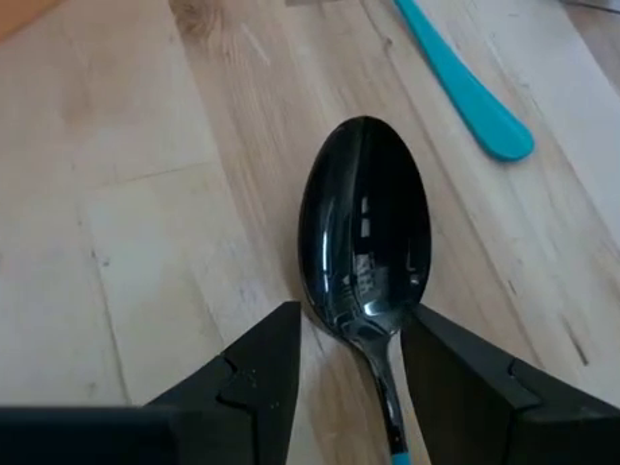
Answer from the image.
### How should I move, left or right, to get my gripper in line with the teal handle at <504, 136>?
right

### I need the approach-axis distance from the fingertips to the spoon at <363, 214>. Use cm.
~2.5 cm

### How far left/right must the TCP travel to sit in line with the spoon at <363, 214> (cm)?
0.4 cm right

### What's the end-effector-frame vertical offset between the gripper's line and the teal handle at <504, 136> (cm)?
3.6 cm up

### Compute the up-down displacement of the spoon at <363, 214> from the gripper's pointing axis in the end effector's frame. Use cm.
2.0 cm up

